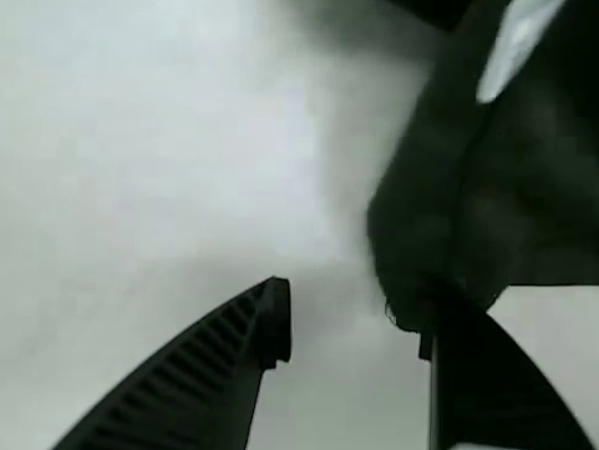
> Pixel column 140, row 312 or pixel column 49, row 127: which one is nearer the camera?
pixel column 49, row 127
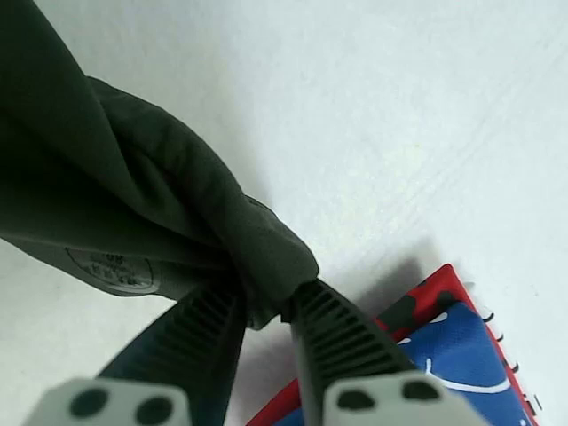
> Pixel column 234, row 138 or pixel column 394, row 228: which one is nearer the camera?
pixel column 234, row 138
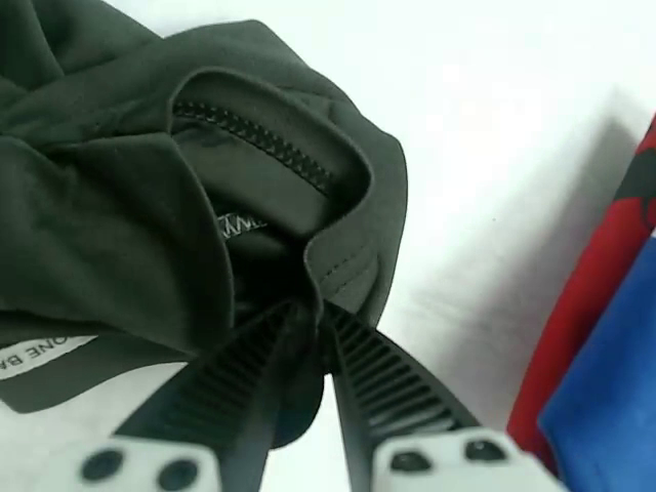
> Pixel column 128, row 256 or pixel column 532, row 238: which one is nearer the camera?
pixel column 128, row 256
